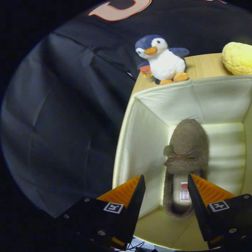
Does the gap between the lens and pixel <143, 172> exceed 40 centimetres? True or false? false
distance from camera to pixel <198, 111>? 17.5 centimetres
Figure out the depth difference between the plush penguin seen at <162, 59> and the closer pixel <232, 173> 14.9 centimetres
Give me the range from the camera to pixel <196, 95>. 13.8 centimetres
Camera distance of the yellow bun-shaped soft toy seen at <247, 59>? 11.0 centimetres
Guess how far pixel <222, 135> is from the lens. 18.5 centimetres
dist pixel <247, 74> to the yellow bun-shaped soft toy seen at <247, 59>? 5.0 centimetres
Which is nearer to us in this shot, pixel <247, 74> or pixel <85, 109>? pixel <247, 74>
